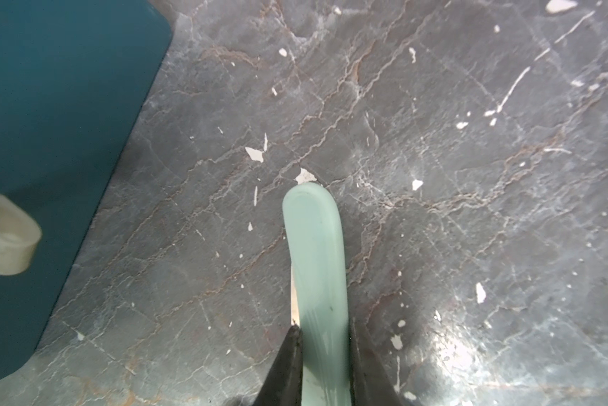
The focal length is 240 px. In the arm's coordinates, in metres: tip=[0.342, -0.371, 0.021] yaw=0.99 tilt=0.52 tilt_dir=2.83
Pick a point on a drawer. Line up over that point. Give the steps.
Drawer: at (59, 111)
Where the gripper would land: (327, 341)
Gap right in the image ≈ -0.097 m
Gap up in the image ≈ 0.084 m
Image right, in the arm's axes = (cos(yaw), sin(yaw)) = (cos(0.99), sin(0.99)) = (0.549, 0.836)
Image up, in the arm's axes = (-sin(yaw), cos(yaw)) = (-0.836, 0.549)
Move = gap right * image right + gap up * image up = -0.097 * (0.549, 0.836) + 0.084 * (-0.836, 0.549) = (-0.123, -0.035) m
New position = tip + move = (0.342, -0.371) + (-0.123, -0.035) = (0.219, -0.406) m
Distance to move = sqrt((-0.123)^2 + (-0.035)^2) = 0.128 m
Already lined up (within 0.02 m)? 0.128 >= 0.02, so no
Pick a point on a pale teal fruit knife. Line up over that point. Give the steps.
Pale teal fruit knife: at (320, 267)
Where the gripper would land: (327, 341)
Gap right in the image ≈ -0.001 m
Gap up in the image ≈ 0.029 m
Image right, in the arm's axes = (cos(yaw), sin(yaw)) = (cos(0.99), sin(0.99)) = (0.549, 0.836)
Image up, in the arm's axes = (-sin(yaw), cos(yaw)) = (-0.836, 0.549)
Move = gap right * image right + gap up * image up = -0.001 * (0.549, 0.836) + 0.029 * (-0.836, 0.549) = (-0.025, 0.015) m
New position = tip + move = (0.342, -0.371) + (-0.025, 0.015) = (0.317, -0.356) m
Distance to move = sqrt((-0.025)^2 + 0.015^2) = 0.029 m
Already lined up (within 0.02 m)? 0.029 >= 0.02, so no
